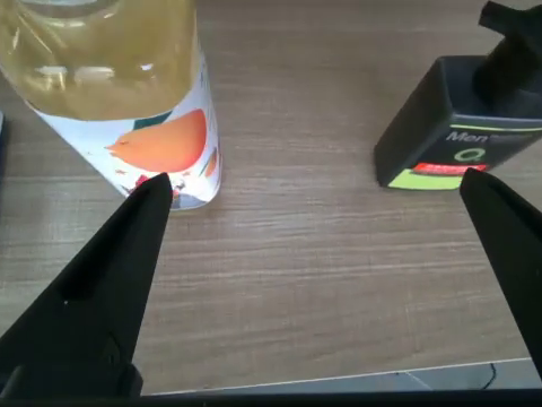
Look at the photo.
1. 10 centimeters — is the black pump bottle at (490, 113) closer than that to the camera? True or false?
False.
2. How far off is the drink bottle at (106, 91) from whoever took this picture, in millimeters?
112 millimeters.
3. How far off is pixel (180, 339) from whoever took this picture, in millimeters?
219 millimeters.
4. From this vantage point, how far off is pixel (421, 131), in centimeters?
18.9 centimeters.
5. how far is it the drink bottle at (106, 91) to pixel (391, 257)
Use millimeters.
195 millimeters.
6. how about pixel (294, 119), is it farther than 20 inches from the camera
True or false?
False.
